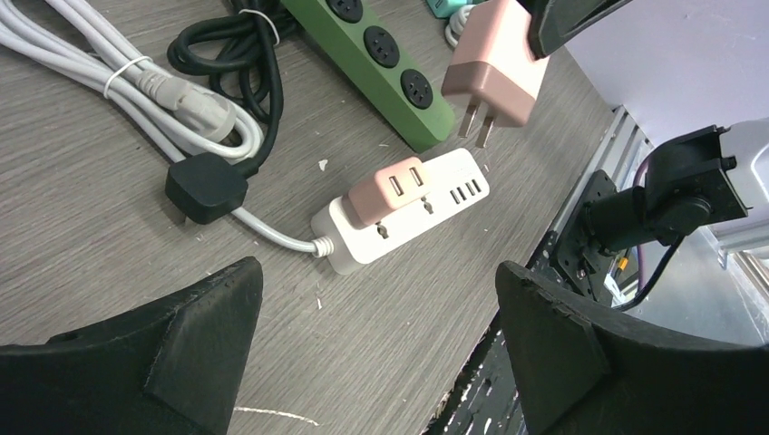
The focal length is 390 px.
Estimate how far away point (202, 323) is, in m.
0.099
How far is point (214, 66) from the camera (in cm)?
23.9
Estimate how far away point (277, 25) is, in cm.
30.0
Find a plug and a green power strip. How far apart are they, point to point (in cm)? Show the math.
Plug: at (495, 72), depth ~ 16.7 cm
Green power strip: at (343, 24), depth ~ 29.6 cm
Offset across the image ~ 11.6 cm
Depth offset = 29.6 - 16.7 = 12.9 cm
Straight-line distance = sqrt(offset across the image**2 + depth offset**2) = sqrt(11.6**2 + 12.9**2) = 17.3 cm
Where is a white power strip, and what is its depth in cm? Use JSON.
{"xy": [460, 185], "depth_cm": 32.7}
